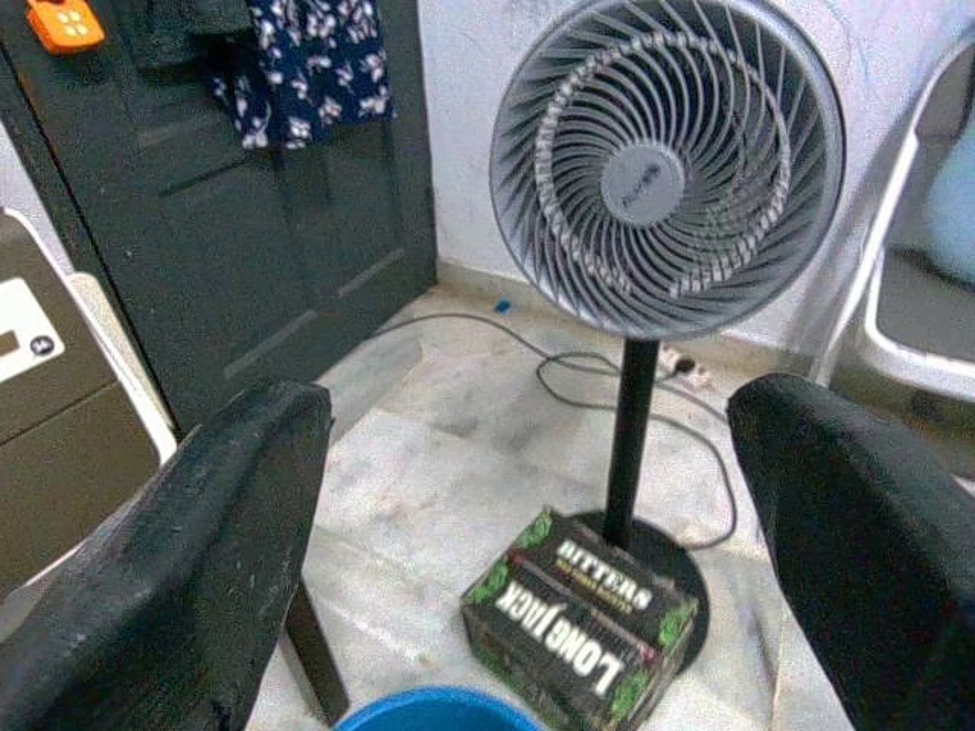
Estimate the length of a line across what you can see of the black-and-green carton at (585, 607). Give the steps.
True size ≈ 21.8 cm
Edge pixels: (527, 700), (622, 551)
Size in the image = √((622 - 527)² + (700 - 551)²) = 177 px
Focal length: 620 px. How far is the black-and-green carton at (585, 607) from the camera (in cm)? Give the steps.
Distance from the camera = focal length × true size / size in the image = 620 × 21.8 / 177 = 76.4 cm
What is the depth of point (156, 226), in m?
0.911
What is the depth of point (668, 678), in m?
0.765
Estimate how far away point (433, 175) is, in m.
1.452
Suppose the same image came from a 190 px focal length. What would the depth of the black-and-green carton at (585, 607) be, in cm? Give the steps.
Distance from the camera = focal length × true size / size in the image = 190 × 21.8 / 177 = 23.4 cm
